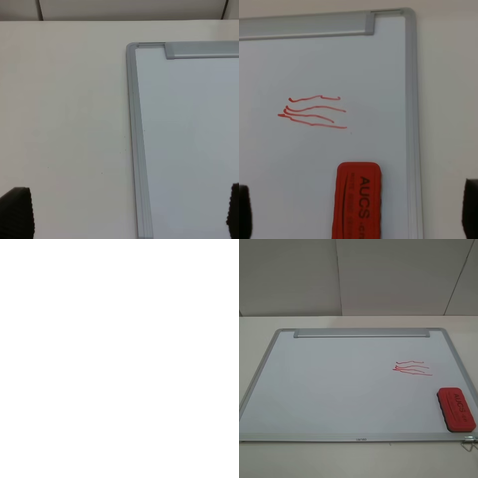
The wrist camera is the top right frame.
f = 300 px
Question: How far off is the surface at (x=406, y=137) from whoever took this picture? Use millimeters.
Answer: 439 millimeters

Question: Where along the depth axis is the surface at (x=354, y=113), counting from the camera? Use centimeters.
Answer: 46.2 centimeters

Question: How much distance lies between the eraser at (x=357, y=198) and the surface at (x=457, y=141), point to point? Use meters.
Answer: 0.164 meters

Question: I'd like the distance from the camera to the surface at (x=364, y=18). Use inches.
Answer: 20.9 inches

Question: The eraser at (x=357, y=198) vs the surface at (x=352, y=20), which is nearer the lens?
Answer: the eraser at (x=357, y=198)

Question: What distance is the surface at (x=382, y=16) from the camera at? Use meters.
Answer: 0.534 meters

